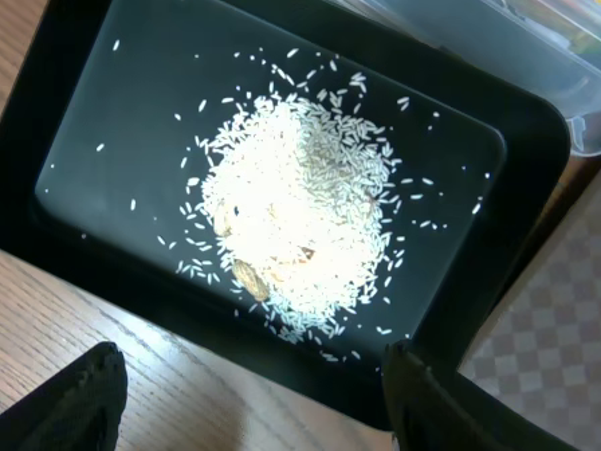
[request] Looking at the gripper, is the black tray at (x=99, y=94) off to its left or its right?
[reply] left
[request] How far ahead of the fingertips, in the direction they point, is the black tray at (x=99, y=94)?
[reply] 0.195 meters
